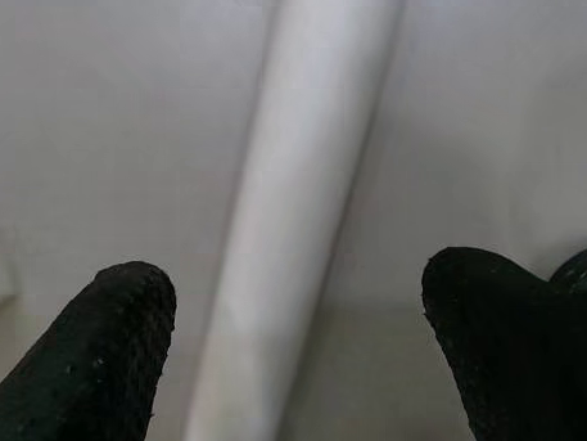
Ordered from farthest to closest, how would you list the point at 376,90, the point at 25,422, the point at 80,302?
the point at 376,90 → the point at 80,302 → the point at 25,422

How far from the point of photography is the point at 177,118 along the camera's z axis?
0.226 meters

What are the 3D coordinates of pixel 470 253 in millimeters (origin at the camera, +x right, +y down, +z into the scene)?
(32, 6, 96)

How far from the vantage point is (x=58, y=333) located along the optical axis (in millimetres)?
70

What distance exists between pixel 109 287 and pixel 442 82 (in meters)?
0.177

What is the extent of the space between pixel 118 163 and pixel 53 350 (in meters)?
0.177

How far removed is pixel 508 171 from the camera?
0.223m

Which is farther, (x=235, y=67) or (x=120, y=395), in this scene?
(x=235, y=67)

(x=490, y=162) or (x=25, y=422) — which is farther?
(x=490, y=162)

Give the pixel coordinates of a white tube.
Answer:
(293,219)

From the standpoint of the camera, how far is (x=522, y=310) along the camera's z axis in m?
0.076

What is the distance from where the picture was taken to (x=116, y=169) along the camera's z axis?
0.233 metres

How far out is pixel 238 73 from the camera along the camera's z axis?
0.220 m

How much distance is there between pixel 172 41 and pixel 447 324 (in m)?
0.179

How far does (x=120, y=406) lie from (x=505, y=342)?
5.4 cm

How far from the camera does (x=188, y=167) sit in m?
0.227

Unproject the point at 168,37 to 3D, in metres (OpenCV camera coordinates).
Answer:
(-0.054, -0.078, 0.222)

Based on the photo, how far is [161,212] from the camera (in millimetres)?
232
